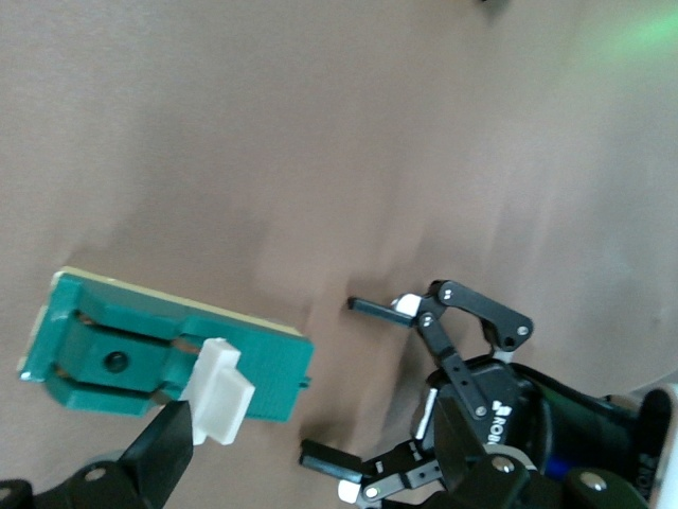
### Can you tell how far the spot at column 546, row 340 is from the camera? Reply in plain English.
The camera is separated from the spot at column 546, row 340 by 35.2 cm.

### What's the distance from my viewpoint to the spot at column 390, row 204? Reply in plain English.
From the viewpoint of this photo, the spot at column 390, row 204 is 25.8 cm away.

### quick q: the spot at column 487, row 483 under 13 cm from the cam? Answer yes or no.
Yes

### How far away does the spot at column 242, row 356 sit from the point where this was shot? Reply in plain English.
Looking through the camera, the spot at column 242, row 356 is about 18.9 cm away.

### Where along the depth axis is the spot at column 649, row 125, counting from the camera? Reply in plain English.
The estimated depth of the spot at column 649, row 125 from the camera is 38.4 cm.

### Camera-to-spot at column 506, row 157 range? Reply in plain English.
Looking through the camera, the spot at column 506, row 157 is about 30.0 cm away.

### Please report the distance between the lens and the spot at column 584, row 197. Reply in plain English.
The distance between the lens and the spot at column 584, row 197 is 35.1 cm.

